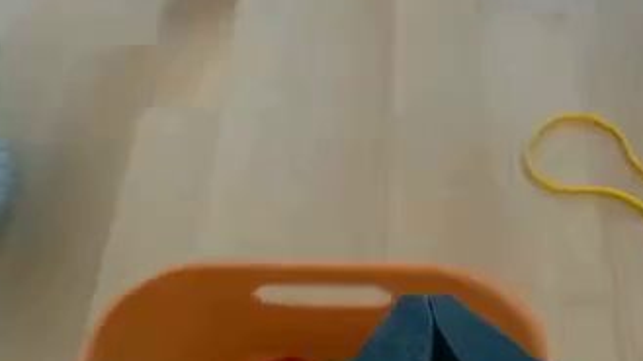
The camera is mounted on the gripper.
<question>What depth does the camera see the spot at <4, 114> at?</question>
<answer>Approximately 0.374 metres.</answer>
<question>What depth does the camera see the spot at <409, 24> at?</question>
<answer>Approximately 0.357 metres.</answer>
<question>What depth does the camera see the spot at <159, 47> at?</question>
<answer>Approximately 0.381 metres.</answer>
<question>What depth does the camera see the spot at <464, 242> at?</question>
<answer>Approximately 0.283 metres.</answer>
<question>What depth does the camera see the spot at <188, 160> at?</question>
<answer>Approximately 0.334 metres.</answer>
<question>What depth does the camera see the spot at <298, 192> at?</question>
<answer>Approximately 0.312 metres.</answer>
